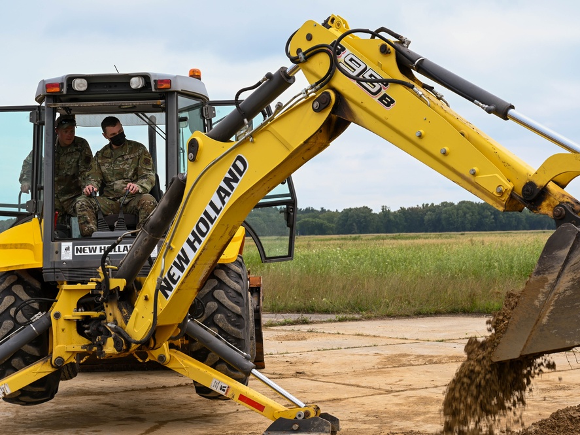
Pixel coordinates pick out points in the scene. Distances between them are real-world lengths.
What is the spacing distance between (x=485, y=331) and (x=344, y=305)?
12.5 feet

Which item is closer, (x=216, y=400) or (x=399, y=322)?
(x=216, y=400)

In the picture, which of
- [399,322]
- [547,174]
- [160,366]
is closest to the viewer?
[547,174]

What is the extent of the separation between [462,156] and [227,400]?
152 inches

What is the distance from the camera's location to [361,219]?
5853cm

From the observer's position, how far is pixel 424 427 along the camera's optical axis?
227 inches

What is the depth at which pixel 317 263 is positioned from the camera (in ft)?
70.3

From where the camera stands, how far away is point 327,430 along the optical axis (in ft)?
16.7

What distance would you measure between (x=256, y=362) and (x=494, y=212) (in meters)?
45.1

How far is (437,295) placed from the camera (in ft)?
47.7

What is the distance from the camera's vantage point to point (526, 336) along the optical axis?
12.3ft

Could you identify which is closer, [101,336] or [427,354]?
[101,336]

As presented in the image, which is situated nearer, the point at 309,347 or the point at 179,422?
the point at 179,422

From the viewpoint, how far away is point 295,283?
631 inches

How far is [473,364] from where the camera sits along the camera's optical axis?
433 cm

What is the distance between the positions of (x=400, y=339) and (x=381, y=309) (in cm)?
331

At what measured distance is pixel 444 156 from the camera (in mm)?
4050

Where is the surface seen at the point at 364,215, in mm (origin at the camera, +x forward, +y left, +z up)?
(56686, -5204, 137)

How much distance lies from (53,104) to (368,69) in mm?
2783

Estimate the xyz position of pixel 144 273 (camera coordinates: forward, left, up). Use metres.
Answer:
(5.76, 1.03, -0.40)

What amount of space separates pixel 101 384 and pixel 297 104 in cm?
454

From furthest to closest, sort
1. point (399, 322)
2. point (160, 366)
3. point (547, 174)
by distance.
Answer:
point (399, 322) > point (160, 366) > point (547, 174)

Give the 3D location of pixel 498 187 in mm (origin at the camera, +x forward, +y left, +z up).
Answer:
(3828, -984, 142)
